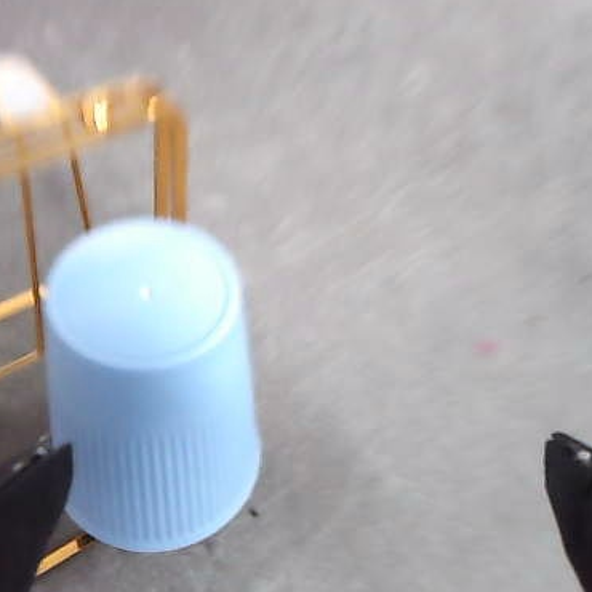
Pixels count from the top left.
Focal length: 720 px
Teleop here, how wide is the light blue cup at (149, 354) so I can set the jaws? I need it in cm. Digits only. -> 6.4
